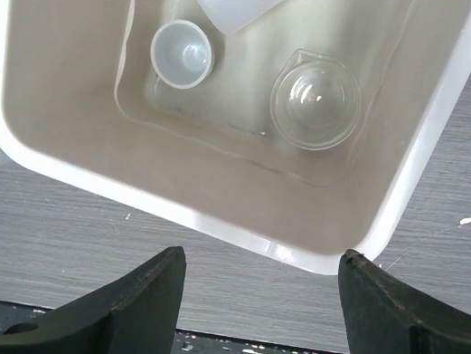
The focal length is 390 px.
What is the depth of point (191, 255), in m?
0.368
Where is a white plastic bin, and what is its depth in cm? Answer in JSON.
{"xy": [176, 151], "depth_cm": 25.9}
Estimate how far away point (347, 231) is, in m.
0.206
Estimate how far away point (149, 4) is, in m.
0.299
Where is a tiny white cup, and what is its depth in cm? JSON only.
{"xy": [182, 50], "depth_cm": 28.8}
